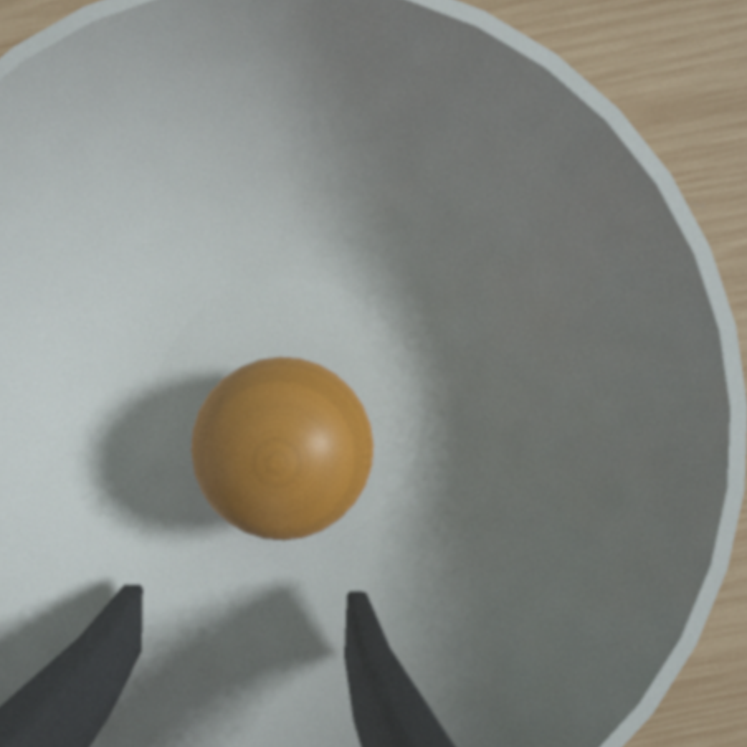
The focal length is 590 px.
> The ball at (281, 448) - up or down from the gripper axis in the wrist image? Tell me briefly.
Direction: up.
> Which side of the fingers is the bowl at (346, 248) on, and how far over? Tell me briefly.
Probably 2.5 centimeters right.
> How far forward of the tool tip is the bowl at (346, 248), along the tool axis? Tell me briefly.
Approximately 1.9 centimeters.
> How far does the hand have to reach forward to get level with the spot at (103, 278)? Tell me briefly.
Close to 1.4 centimeters.
